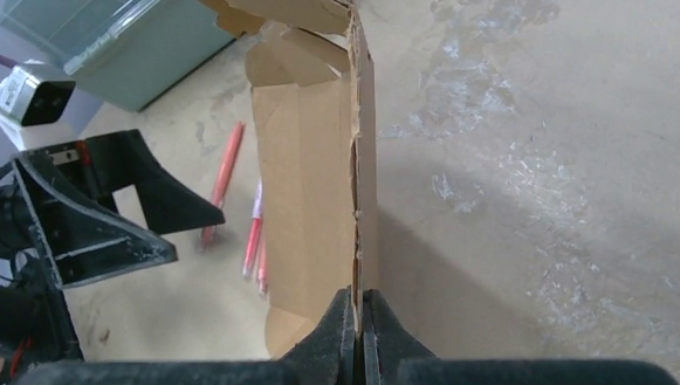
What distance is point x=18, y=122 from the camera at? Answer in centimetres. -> 38.8
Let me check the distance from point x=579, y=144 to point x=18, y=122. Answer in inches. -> 15.9
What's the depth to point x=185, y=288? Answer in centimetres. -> 50.0
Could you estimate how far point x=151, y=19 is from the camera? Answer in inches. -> 23.3
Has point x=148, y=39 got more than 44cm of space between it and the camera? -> Yes
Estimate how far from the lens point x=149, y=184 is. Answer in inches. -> 18.4
